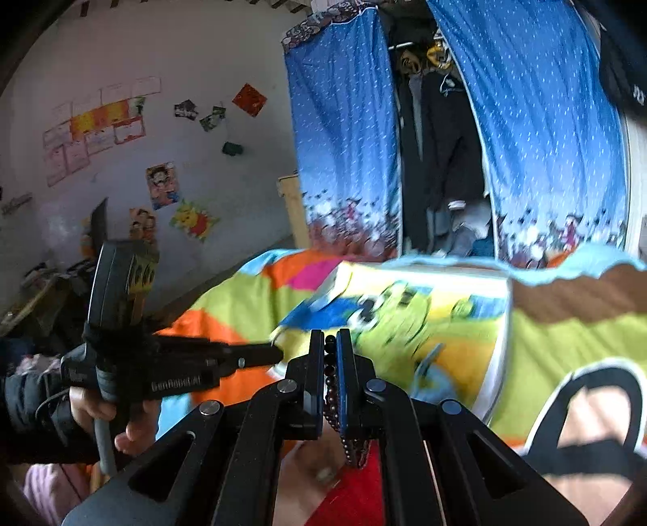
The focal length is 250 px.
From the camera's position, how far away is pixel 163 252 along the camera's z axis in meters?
1.80

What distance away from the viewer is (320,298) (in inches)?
19.51

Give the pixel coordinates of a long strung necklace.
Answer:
[332,399]

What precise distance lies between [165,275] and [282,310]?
1797 millimetres

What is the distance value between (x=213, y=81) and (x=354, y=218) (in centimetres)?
209.1

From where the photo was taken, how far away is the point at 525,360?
0.24 meters

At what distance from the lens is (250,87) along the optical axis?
2051mm

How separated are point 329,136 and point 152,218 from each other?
61.69 inches

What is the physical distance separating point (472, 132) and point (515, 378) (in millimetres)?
976

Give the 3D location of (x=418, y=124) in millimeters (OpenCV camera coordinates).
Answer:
(394, -625, 852)

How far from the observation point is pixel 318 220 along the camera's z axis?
142.3 cm

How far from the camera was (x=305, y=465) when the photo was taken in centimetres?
27.0

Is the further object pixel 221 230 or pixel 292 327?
pixel 221 230

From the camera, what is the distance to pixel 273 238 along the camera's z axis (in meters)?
2.62

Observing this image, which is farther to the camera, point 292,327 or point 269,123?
point 269,123

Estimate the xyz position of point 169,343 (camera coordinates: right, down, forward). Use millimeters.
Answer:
(-129, 58, 172)

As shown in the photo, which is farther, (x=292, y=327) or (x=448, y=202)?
(x=448, y=202)

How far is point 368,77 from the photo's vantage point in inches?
32.41
